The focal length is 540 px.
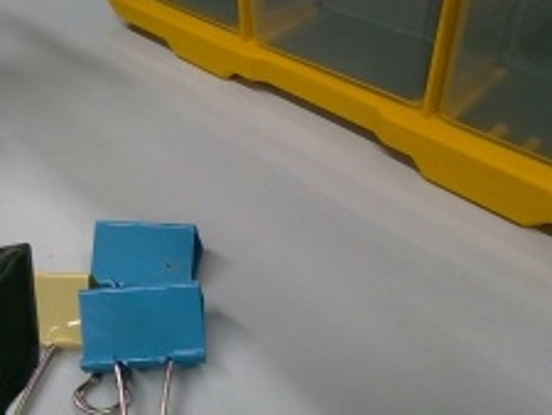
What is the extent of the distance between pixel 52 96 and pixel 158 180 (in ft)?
0.38

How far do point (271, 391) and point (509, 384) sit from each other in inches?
3.07

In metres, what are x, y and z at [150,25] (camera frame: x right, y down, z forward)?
(-0.085, -0.123, 0.359)

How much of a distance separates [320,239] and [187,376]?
8.1cm

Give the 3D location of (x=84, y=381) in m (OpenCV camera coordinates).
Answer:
(-0.066, 0.060, 0.178)

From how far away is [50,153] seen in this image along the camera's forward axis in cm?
28.1

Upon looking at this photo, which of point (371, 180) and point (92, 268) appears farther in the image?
point (371, 180)

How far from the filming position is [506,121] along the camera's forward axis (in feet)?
0.74

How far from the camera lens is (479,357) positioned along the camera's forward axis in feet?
0.61

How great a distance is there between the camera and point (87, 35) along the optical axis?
1.267 feet

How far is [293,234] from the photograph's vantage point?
0.754ft

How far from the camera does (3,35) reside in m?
0.39

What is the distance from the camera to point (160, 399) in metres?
0.17

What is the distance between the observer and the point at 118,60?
1.167 feet

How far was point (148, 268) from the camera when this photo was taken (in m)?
0.20

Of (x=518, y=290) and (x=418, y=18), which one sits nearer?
(x=518, y=290)

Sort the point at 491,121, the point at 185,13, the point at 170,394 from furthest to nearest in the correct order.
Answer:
the point at 185,13
the point at 491,121
the point at 170,394

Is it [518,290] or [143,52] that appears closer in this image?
[518,290]

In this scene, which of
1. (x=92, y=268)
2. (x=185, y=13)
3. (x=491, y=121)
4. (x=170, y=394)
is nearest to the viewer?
(x=170, y=394)

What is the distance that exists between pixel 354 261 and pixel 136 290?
0.292 feet

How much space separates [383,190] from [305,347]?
0.09 metres

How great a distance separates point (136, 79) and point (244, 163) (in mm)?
115

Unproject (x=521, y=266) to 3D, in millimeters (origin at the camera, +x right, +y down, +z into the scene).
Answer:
(95, 23, 213)
